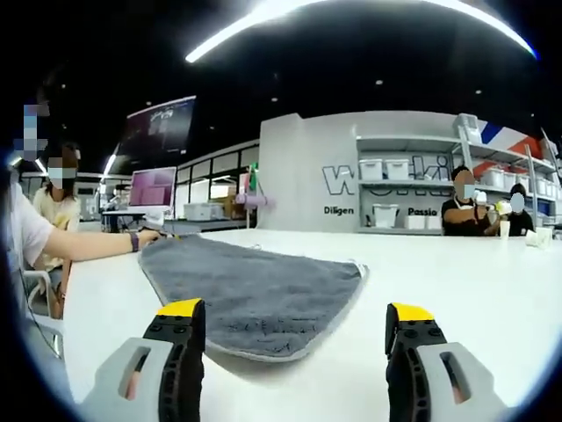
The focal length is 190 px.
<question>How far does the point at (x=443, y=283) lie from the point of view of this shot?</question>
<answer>around 0.8 ft</answer>
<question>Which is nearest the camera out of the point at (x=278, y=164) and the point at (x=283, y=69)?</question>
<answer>the point at (x=283, y=69)</answer>
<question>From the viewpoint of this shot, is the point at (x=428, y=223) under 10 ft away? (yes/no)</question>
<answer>yes</answer>
